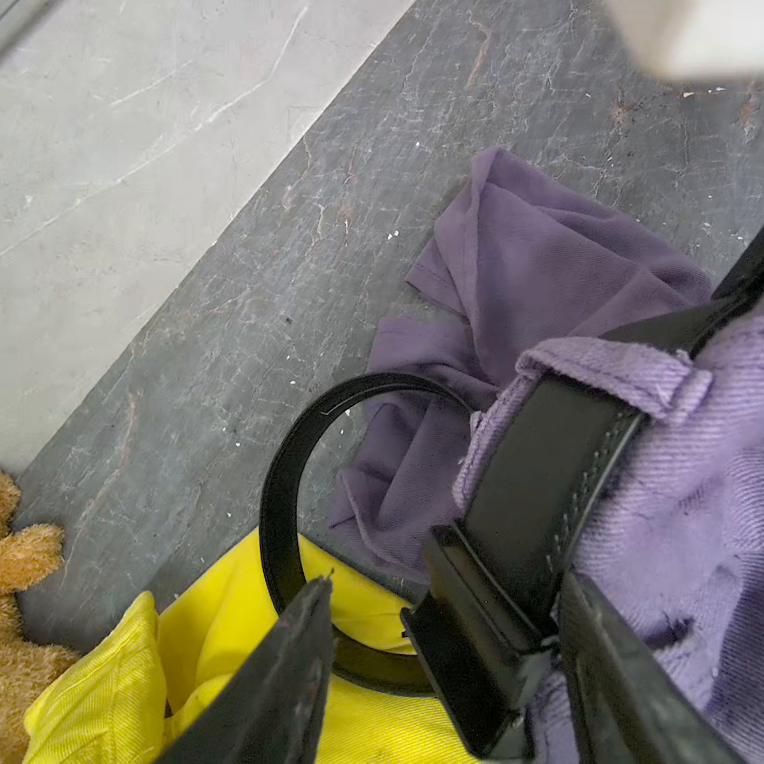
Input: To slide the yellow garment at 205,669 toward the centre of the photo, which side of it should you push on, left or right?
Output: left
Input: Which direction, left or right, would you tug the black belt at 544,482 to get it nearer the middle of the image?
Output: left
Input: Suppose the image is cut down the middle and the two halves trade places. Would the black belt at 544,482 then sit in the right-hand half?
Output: no
